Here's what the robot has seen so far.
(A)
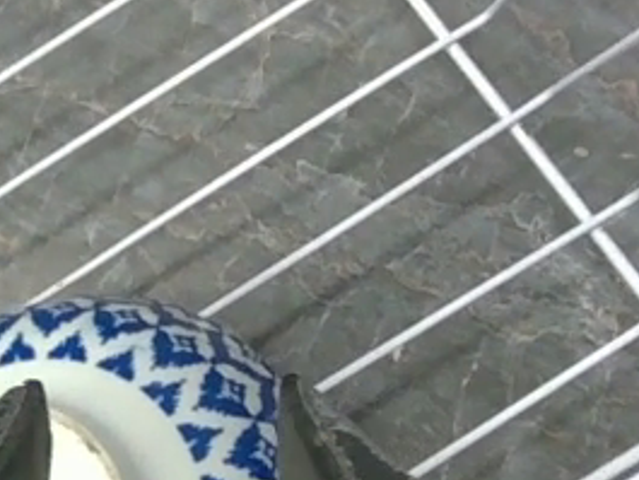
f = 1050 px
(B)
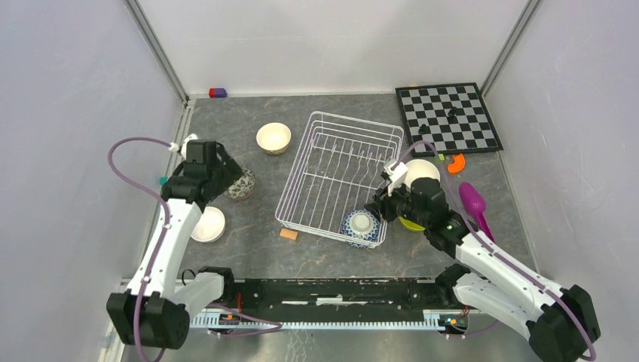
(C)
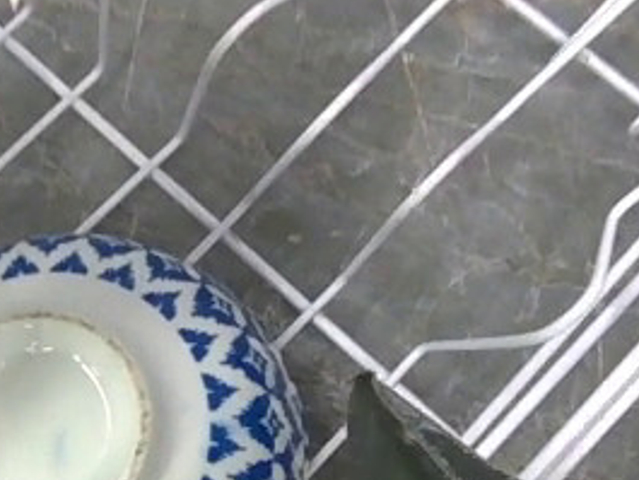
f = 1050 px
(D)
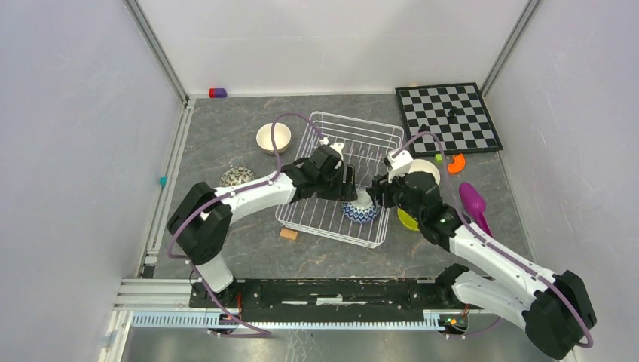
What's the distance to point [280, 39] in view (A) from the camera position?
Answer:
Approx. 312 mm.
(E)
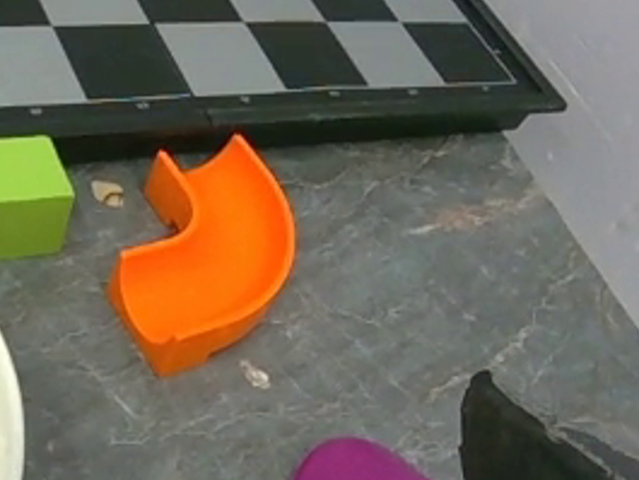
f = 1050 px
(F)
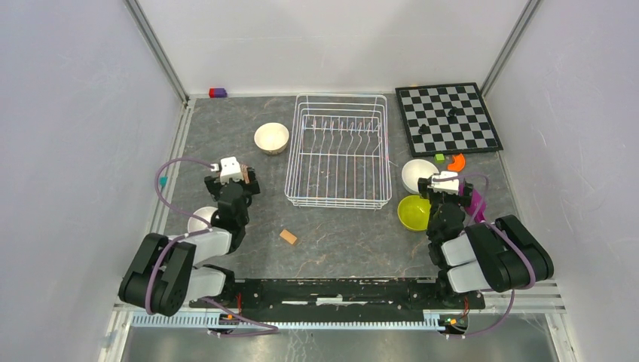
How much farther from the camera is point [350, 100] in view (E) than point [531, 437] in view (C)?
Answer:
69 mm.
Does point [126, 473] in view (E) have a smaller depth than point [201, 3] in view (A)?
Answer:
Yes.
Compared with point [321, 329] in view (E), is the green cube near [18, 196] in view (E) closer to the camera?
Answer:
Yes.
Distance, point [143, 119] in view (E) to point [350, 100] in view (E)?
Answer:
Approx. 80 mm.
